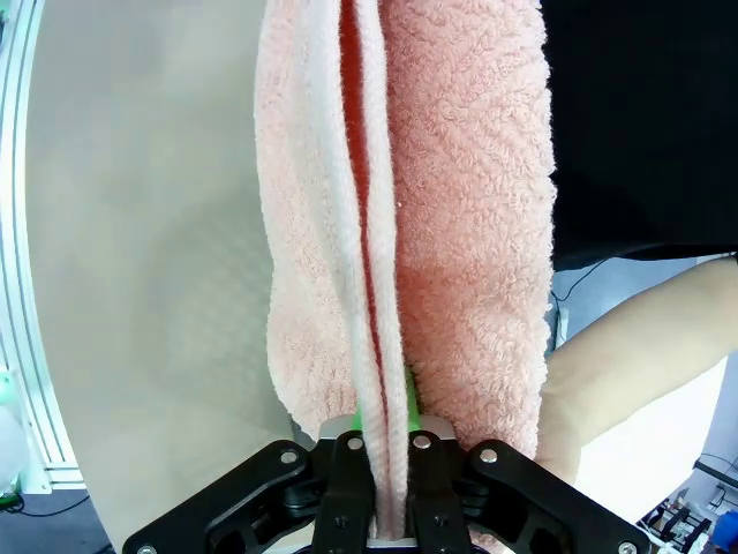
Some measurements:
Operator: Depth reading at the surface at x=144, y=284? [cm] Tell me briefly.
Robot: Maybe 44.5 cm.
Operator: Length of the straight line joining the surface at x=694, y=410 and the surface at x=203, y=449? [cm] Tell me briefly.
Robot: That's roughly 149.5 cm.
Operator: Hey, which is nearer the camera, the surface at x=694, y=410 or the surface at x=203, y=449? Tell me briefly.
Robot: The surface at x=203, y=449, it seems.
